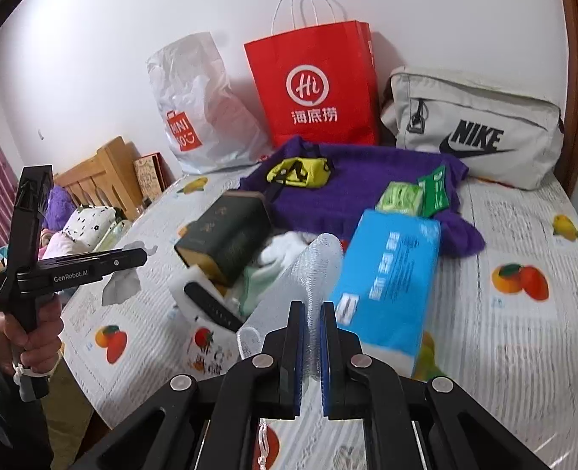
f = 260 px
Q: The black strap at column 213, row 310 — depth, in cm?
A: 26.6 cm.
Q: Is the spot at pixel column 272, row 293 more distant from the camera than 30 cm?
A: No.
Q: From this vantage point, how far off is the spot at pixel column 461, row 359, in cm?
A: 18.3 cm.
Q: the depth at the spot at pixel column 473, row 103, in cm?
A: 31.6 cm.
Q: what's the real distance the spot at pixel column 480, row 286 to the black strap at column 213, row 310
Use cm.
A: 29.6 cm.
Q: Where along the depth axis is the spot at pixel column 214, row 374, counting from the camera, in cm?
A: 23.4 cm.
